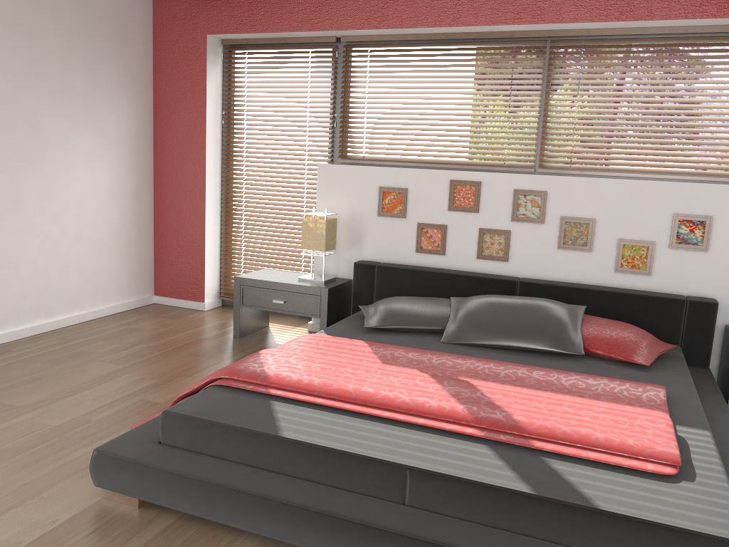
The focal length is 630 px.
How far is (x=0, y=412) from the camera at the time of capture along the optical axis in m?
2.90

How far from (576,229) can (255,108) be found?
259 cm

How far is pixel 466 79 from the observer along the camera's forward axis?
4.27 m

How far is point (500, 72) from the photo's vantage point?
4.11m

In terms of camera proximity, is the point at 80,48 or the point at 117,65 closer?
the point at 80,48

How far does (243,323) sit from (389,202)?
1.29 metres

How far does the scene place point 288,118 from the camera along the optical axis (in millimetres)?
4804

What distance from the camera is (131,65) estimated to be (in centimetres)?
470

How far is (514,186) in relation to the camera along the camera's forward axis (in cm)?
392

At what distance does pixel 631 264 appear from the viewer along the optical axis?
373cm

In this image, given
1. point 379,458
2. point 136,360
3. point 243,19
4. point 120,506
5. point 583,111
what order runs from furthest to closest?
point 243,19, point 583,111, point 136,360, point 120,506, point 379,458

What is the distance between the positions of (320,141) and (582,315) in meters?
2.32

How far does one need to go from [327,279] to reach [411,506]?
2.41 meters

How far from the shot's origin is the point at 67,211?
4.30 m

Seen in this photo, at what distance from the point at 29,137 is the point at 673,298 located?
13.0ft

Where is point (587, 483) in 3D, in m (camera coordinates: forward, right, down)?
(1.86, 0.66, 0.62)

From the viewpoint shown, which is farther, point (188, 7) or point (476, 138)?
point (188, 7)

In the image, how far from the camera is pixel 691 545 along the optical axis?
1.64 m

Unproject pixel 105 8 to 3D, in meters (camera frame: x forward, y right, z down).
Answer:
(4.41, -1.81, -1.85)

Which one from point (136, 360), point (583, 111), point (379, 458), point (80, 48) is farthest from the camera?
point (80, 48)

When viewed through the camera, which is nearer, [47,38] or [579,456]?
[579,456]

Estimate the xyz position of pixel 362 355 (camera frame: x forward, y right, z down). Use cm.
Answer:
(292, -1, 38)

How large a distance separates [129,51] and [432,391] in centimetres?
366
